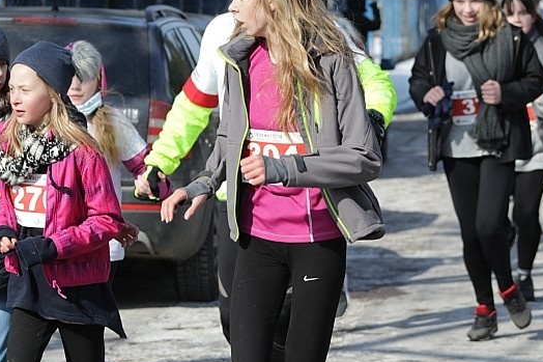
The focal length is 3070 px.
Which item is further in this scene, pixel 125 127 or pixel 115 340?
pixel 115 340

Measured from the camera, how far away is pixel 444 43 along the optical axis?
52.1 ft

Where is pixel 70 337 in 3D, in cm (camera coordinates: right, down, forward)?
(-63, 49, 957)

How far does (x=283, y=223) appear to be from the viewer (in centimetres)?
912

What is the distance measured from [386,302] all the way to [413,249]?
4195 millimetres

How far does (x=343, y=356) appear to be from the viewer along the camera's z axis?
50.7 ft

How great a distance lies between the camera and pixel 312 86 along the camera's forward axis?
901 cm

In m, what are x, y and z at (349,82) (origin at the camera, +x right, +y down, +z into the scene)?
(0.23, -0.29, 9.07)

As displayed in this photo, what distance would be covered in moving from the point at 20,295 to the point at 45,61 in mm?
725

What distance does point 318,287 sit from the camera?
905cm

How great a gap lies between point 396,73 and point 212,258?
51.4 meters

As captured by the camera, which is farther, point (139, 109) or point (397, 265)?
point (397, 265)

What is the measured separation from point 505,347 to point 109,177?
6451 mm

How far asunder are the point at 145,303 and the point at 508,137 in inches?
140

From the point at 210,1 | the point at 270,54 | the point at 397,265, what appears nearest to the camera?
the point at 270,54

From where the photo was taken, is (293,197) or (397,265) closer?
(293,197)

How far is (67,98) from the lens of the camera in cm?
972

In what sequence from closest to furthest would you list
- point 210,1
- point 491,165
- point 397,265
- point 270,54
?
point 270,54, point 491,165, point 397,265, point 210,1

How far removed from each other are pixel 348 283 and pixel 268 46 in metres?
10.8

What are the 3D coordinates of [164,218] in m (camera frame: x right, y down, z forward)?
(-0.33, 0.12, 9.56)

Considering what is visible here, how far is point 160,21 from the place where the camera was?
1795 cm

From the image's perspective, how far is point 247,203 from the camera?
9.23 m

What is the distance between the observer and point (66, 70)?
9596 millimetres
